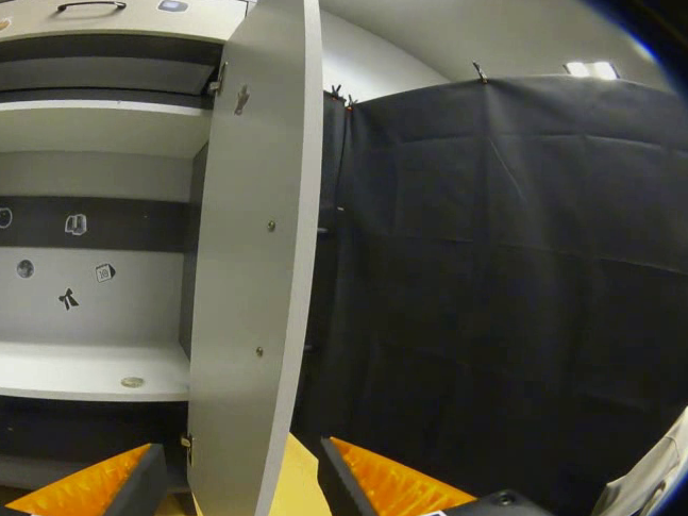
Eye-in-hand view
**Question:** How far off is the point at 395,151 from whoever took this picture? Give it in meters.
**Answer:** 1.171 m

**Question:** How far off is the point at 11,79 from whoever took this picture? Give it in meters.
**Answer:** 0.336 m

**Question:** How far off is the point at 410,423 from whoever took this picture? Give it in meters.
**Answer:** 0.932 m

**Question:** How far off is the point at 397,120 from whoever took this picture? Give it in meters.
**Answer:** 1.201 m

